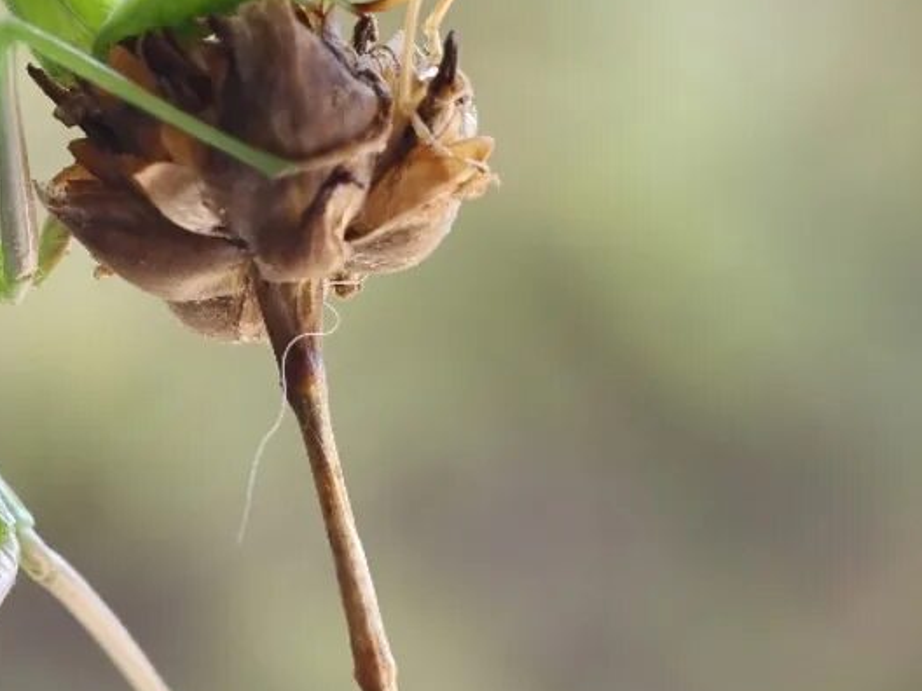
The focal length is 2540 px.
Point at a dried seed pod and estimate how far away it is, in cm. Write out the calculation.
Pixel: (285, 116)
Edge pixels: (42, 189), (486, 140)
Size in the image = sqrt((486 - 42)^2 + (189 - 140)^2) = 447 px
Physical size ≈ 1.7 cm
Distance from the camera = focal length * physical size / size in the image = 2540 * 1.7 / 447 = 9.7 cm
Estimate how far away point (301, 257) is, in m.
0.095
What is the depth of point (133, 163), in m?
0.098
